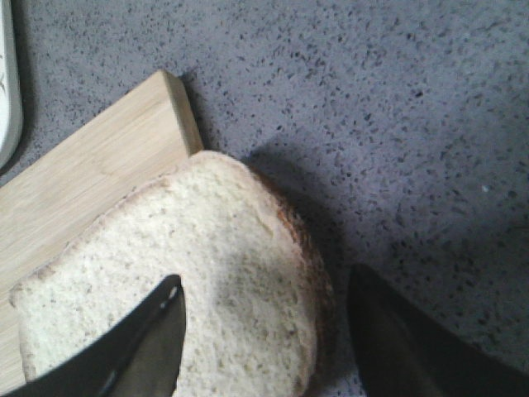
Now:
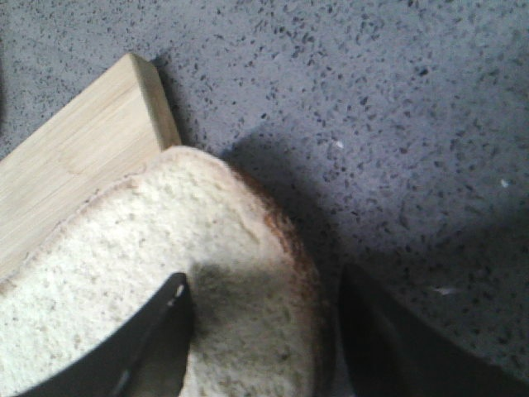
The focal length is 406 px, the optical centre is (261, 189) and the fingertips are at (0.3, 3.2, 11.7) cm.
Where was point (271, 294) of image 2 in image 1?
[281, 279]
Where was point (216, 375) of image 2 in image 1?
[232, 349]
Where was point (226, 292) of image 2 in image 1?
[243, 277]
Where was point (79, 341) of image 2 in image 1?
[112, 319]
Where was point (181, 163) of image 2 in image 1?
[208, 165]
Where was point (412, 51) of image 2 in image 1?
[410, 76]
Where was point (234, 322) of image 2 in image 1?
[248, 303]
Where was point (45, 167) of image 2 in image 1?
[78, 168]
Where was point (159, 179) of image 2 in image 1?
[189, 179]
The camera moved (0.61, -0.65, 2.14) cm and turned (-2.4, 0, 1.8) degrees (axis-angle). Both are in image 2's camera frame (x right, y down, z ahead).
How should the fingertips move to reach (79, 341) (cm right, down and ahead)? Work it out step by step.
Match in image 1: (112, 319)
Lens distortion: small
Without the rotation = (112, 319) rotated by (2.4, 0, -1.8) degrees = (118, 305)
Shift in x = 118 - 79 = 39 px
Pixels from centre = 118 - 261 = -143 px
Depth = (focal length × move right - pixels from centre × move ahead) / shift = (406 × 0.61 - (-143) × 2.14) / 39 = (247.66 - (-306.02)) / 39 = 553.68 / 39 = 14.2 cm
Right of the camera = (x - centre x) × depth / focal length = (79 - 261) × 14.2 / 406 = -6.4 cm
Down from the camera = (y - centre y) × depth / focal length = (341 - 189) × 14.2 / 406 = 5.3 cm
Offset = (right, down, depth) - fingertips = (-6.4, 5.3, 14.2) - (0.3, 3.2, 11.7) = (-6.7, 2.1, 2.5) cm
Between the fingers? no
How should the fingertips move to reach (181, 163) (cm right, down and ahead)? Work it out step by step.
Match in image 1: (208, 165)
Lens distortion: small
Without the rotation = (208, 165) rotated by (2.4, 0, -1.8) degrees = (207, 150)
Shift in x = 207 - 181 = 26 px
Pixels from centre = 207 - 261 = -54 px
Depth = (focal length × move right - pixels from centre × move ahead) / shift = (406 × 0.61 - (-54) × 2.14) / 26 = (247.66 - (-115.56)) / 26 = 363.22 / 26 = 14.0 cm
Right of the camera = (x - centre x) × depth / focal length = (181 - 261) × 14.0 / 406 = -2.8 cm
Down from the camera = (y - centre y) × depth / focal length = (163 - 189) × 14.0 / 406 = -0.9 cm
Offset = (right, down, depth) - fingertips = (-2.8, -0.9, 14.0) - (0.3, 3.2, 11.7) = (-3.1, -4.1, 2.3) cm
Between the fingers? no
